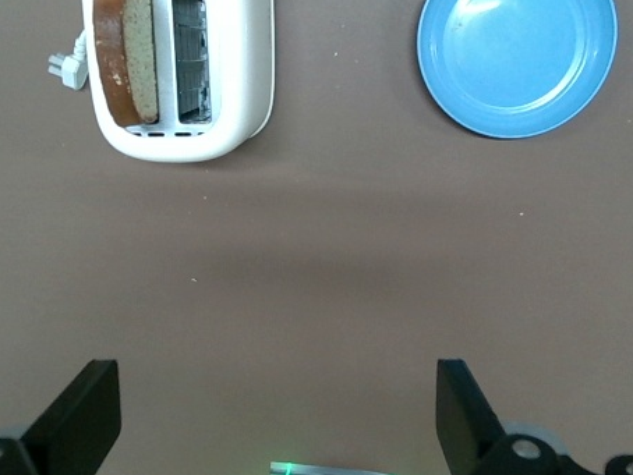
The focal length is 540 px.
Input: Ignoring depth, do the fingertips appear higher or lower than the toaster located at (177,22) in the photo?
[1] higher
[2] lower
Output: 2
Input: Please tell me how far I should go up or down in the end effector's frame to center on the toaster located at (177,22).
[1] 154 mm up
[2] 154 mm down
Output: 1
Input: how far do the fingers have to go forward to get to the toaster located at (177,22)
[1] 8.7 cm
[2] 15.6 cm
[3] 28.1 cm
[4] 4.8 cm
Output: 3
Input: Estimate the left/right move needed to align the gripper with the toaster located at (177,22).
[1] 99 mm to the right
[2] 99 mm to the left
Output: 2
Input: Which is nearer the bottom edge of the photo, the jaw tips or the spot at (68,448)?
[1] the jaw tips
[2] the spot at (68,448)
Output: 2
